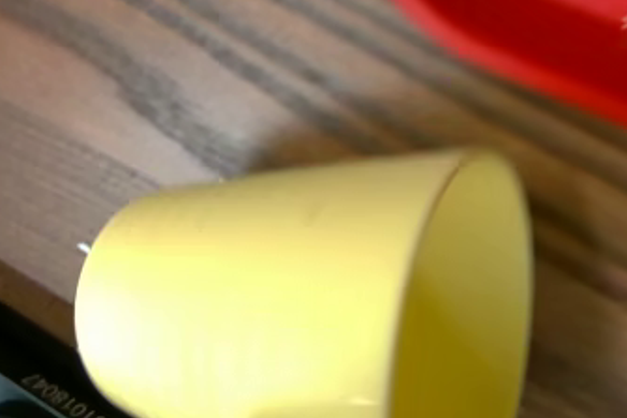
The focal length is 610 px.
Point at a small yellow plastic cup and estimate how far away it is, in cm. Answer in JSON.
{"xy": [304, 298], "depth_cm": 9.5}
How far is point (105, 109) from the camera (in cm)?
17.2
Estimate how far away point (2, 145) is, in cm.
19.5
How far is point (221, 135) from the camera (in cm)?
16.0
